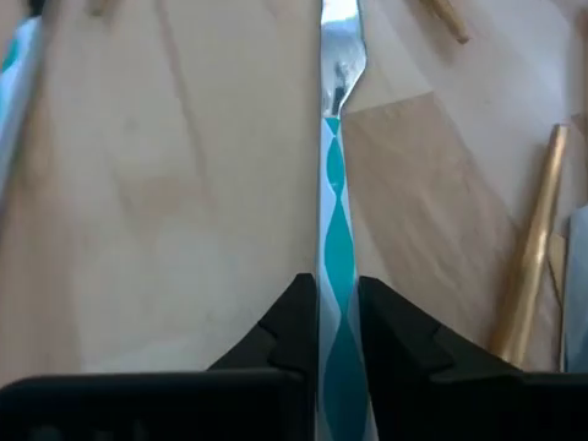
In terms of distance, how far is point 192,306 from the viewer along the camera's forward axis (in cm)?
10.8

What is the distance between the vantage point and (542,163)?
0.131 m

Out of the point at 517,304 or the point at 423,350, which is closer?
the point at 423,350

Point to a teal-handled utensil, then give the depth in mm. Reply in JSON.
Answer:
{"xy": [332, 184], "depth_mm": 116}

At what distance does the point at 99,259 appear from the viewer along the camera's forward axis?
0.370 ft

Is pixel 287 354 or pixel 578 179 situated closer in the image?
pixel 287 354

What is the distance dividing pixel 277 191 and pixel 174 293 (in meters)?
0.042

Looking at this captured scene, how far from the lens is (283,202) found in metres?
0.120

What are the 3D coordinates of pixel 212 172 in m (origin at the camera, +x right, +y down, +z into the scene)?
(-0.026, -0.015, 0.126)

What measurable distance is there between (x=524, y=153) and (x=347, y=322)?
89mm

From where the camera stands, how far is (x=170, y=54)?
5.85 inches

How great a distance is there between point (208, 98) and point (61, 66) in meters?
0.056

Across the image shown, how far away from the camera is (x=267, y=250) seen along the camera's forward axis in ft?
0.375

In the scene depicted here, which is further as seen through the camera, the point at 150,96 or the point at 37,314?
the point at 150,96

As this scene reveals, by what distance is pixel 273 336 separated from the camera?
70 millimetres

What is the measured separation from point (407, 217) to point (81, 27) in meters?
0.142

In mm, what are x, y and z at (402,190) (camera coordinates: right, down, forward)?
(34, -10, 126)

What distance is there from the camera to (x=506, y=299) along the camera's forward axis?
4.32 inches
